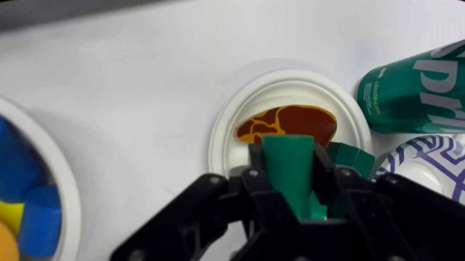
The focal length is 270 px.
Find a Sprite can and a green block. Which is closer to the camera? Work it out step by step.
Sprite can: pixel (411, 90), depth ≈ 19.9 cm
Green block: pixel (288, 174), depth ≈ 14.8 cm
Compare the depths: 14.8 < 19.9
Answer: green block
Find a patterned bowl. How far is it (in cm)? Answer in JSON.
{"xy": [440, 159], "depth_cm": 25.9}
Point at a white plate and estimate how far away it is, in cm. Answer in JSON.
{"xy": [216, 134], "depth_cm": 21.7}
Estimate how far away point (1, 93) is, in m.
0.190
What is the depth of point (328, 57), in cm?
25.6
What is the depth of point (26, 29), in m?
0.195
